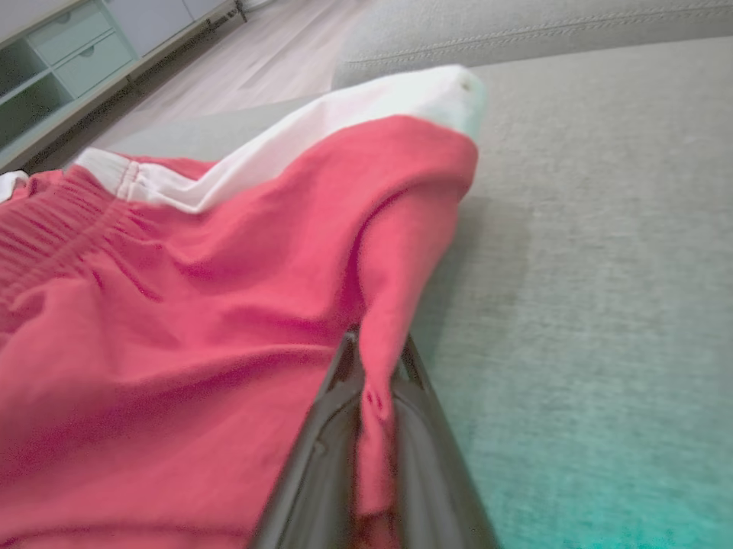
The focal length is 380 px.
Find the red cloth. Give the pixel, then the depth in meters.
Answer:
(188, 320), 0.110 meters

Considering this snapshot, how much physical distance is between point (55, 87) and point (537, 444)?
7.794ft

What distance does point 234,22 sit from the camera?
2.690 meters

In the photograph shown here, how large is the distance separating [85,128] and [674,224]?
2.645 m

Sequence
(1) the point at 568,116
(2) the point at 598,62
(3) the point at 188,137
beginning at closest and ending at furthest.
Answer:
(1) the point at 568,116
(2) the point at 598,62
(3) the point at 188,137

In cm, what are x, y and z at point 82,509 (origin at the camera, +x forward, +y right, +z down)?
(8.4, -6.8, 5.6)

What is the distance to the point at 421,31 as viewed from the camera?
0.419m

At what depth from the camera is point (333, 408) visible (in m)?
0.072

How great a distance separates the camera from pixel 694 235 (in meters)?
0.102

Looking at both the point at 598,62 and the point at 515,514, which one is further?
the point at 598,62

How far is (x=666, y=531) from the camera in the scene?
0.208 feet

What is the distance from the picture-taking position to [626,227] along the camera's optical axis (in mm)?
111

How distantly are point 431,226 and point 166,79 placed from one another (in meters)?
2.646

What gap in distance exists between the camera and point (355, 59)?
45.9cm

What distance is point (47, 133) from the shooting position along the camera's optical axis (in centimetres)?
169.1

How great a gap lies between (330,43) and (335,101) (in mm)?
1881

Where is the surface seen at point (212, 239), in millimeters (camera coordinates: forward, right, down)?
(117, -47, -10)
